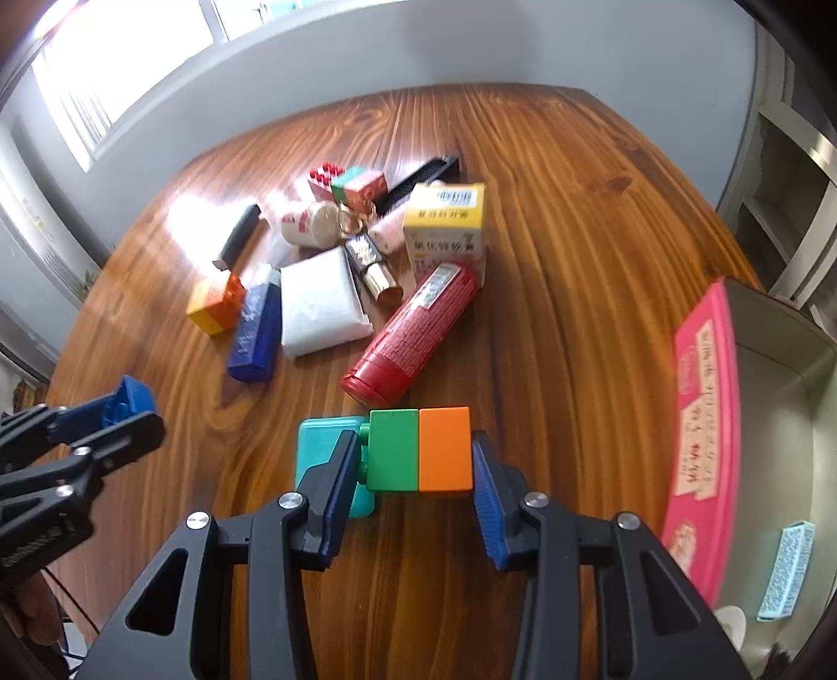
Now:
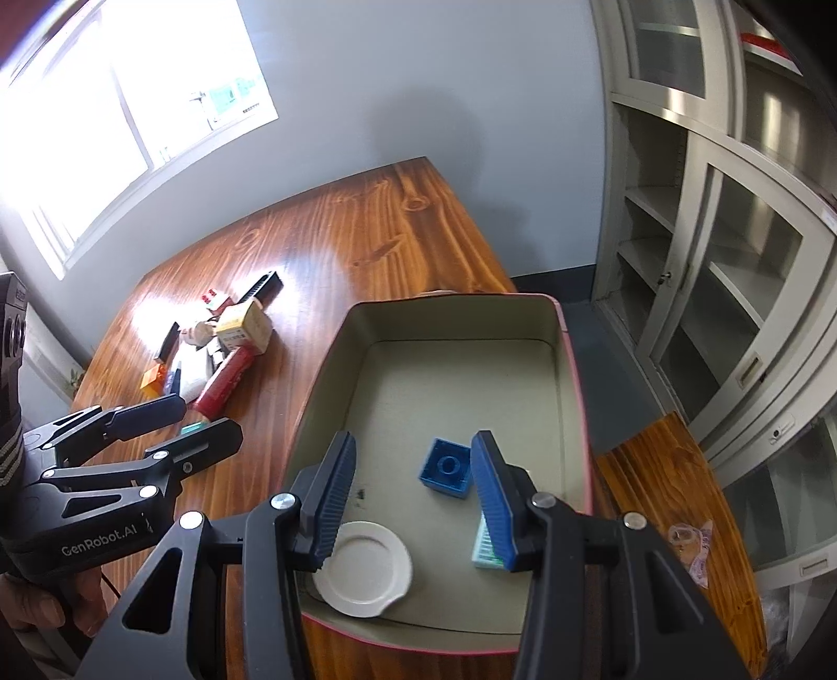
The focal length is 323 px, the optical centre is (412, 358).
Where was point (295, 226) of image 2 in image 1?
[447, 115]
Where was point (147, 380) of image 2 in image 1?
[203, 298]
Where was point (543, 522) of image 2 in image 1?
on the gripper
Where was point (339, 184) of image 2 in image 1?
[488, 87]
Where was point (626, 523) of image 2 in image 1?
on the gripper
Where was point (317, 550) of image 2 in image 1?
on the gripper
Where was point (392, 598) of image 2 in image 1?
out of view
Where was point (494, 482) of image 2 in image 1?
on the gripper
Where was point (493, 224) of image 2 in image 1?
hidden
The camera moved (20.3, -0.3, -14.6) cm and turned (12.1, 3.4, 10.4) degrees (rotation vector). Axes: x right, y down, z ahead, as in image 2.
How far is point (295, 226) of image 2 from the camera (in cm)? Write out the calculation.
In image 1: (447, 115)
Lens distortion: too large to triangulate
Depth: about 57.6 cm
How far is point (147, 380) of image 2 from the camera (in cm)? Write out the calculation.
In image 1: (203, 298)
Lens distortion: too large to triangulate
Depth: about 34.0 cm
